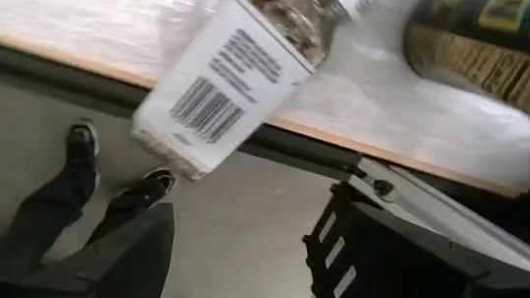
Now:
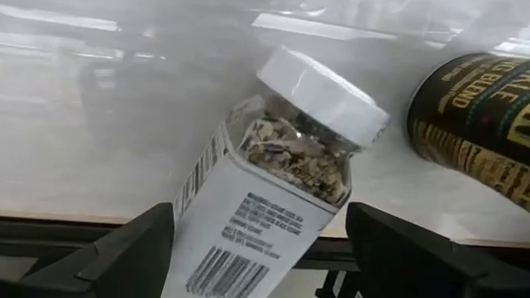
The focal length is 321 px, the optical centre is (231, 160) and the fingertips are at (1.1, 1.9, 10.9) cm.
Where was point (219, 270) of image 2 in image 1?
[200, 102]
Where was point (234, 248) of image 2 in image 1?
[217, 82]
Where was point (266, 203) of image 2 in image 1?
[252, 43]
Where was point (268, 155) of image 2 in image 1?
[265, 1]
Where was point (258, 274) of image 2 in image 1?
[233, 115]
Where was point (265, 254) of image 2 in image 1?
[243, 96]
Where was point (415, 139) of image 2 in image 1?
[409, 49]
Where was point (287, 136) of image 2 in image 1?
out of view
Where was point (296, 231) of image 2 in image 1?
[273, 79]
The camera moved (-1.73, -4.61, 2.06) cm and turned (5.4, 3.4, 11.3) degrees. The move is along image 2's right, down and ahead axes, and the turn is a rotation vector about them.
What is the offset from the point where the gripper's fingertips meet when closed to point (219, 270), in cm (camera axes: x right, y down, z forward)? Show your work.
Same point in image 1: (200, 102)
Lens distortion: small
With the camera's turn undone = (200, 102) rotated by (-5.4, -3.4, -11.3) degrees = (173, 141)
Disparity in y = 141 − 270 = -129 px
Pixels from centre = 141 − 160 = -19 px
Depth = (focal length × move down − pixels from centre × move ahead) / disparity = (321 × (-4.61) − (-19) × 2.06) / (-129) = (-1479.81 − (-39.14)) / (-129) = -1440.67 / (-129) = 11.2 cm
Right of the camera = (x − centre x) × depth / focal length = (219 − 231) × 11.2 / 321 = -0.4 cm
Down from the camera = (y − centre y) × depth / focal length = (270 − 160) × 11.2 / 321 = 3.8 cm
Offset = (right, down, depth) − fingertips = (-0.4, 3.8, 11.2) − (1.1, 1.9, 10.9) = (-1.5, 1.9, 0.3) cm
If I closed now, would that point be between the fingertips? no
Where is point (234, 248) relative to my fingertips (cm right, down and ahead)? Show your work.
Same point in image 1: (217, 82)
Lens distortion: small
With the camera's turn undone = (217, 82) rotated by (-5.4, -3.4, -11.3) degrees = (186, 119)
Disparity in y = 119 − 248 = -129 px
Pixels from centre = 119 − 160 = -41 px
Depth = (focal length × move down − pixels from centre × move ahead) / disparity = (321 × (-4.61) − (-41) × 2.06) / (-129) = (-1479.81 − (-84.46)) / (-129) = -1395.35 / (-129) = 10.8 cm
Right of the camera = (x − centre x) × depth / focal length = (234 − 231) × 10.8 / 321 = 0.1 cm
Down from the camera = (y − centre y) × depth / focal length = (248 − 160) × 10.8 / 321 = 3.0 cm
Offset = (right, down, depth) − fingertips = (0.1, 3.0, 10.8) − (1.1, 1.9, 10.9) = (-1.0, 1.1, -0.1) cm
If I closed now, would that point be between the fingertips? maybe
